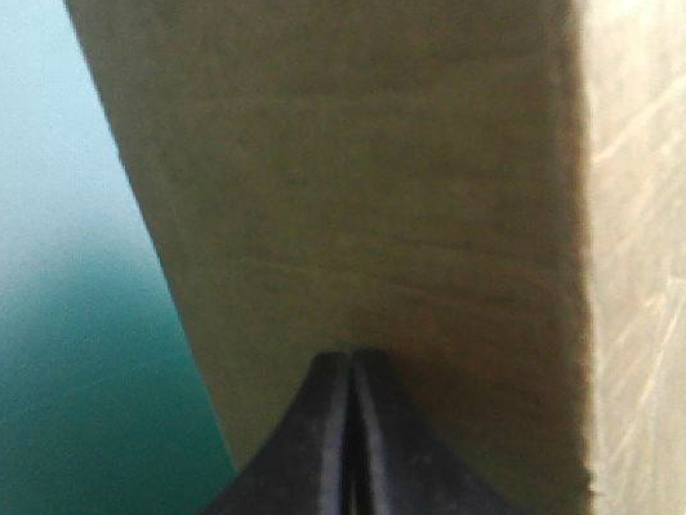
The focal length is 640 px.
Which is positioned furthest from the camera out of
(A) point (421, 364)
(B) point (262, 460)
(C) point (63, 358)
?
(C) point (63, 358)

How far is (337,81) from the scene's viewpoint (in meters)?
0.10

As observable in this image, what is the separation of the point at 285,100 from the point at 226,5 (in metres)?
0.02

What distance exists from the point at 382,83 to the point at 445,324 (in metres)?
0.04

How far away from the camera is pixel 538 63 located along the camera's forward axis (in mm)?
79

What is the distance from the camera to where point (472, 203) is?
3.73 inches

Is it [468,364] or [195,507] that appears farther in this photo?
[195,507]

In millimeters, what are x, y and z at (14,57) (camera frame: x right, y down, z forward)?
(-209, -128, 406)

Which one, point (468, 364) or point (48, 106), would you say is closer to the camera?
point (468, 364)

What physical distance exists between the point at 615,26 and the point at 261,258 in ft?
0.26

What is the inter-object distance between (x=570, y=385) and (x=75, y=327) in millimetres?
321

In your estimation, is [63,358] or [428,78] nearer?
[428,78]

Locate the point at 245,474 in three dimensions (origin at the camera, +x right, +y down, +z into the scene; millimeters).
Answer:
(-12, 26, 79)

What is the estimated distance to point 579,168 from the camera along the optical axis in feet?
0.27

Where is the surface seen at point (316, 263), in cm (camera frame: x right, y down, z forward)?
(-0.5, 0.1, 12.4)

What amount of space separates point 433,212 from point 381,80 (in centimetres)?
2.2

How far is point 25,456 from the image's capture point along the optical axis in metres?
0.32

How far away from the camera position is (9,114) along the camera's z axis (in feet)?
1.27

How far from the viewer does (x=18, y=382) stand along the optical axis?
333 mm

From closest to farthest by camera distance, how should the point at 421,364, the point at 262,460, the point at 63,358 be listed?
the point at 262,460
the point at 421,364
the point at 63,358

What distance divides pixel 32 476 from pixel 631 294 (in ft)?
1.01

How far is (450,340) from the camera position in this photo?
110 millimetres

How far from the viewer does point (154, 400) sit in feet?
1.22
